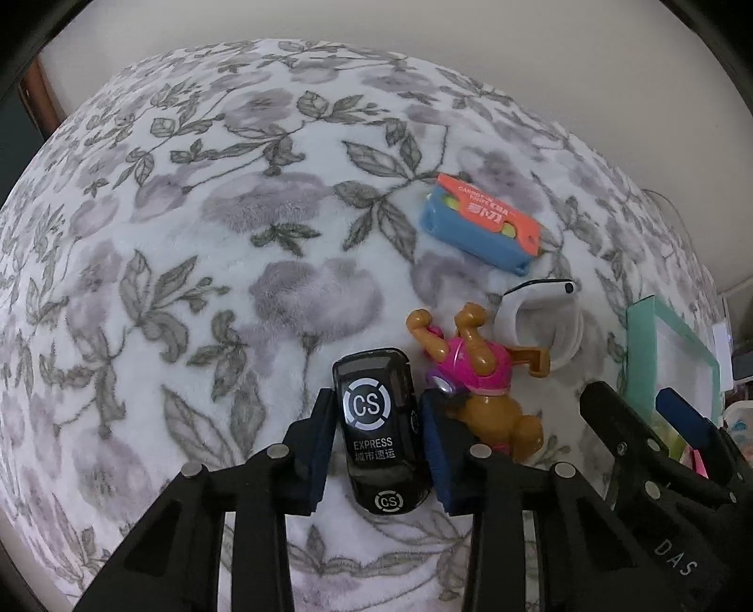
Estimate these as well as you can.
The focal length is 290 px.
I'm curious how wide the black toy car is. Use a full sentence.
The estimated width of the black toy car is 2.9 cm.
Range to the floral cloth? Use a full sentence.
Looking through the camera, the floral cloth is about 14.1 cm away.
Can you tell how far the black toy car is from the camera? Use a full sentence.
The camera sees the black toy car at a depth of 9.5 cm.
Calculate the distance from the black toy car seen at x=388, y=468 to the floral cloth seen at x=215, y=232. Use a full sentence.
In the real scene, the black toy car seen at x=388, y=468 and the floral cloth seen at x=215, y=232 are separated by 14.9 cm, point to point.
